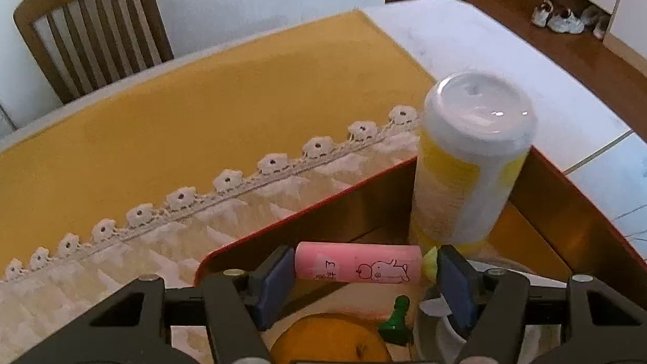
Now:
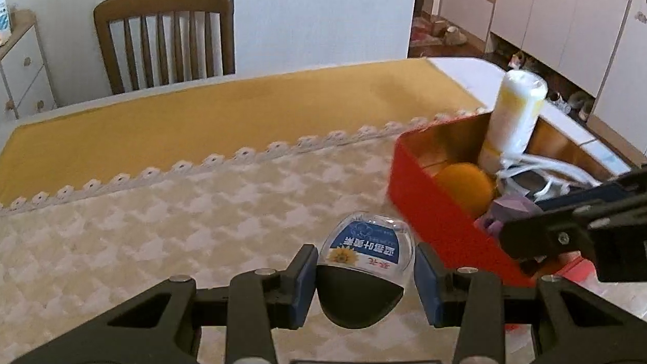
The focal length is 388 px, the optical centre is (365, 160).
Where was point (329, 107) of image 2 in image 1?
[187, 140]
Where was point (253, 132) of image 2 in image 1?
[87, 205]
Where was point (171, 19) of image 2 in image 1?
[94, 1]
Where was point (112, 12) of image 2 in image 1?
[32, 11]
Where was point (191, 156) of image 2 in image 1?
[25, 254]
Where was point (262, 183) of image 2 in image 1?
[82, 304]
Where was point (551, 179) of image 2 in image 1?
hidden
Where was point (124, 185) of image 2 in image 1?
out of view
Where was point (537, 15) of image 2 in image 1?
out of view
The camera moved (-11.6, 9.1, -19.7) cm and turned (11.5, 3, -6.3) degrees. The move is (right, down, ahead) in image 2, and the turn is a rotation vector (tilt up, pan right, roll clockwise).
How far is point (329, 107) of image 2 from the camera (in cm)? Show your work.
In image 1: (187, 140)
Lens distortion: too large to triangulate
Depth: about 48.2 cm
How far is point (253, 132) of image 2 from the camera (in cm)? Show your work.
In image 1: (87, 205)
Lens distortion: too large to triangulate
Depth: about 42.9 cm
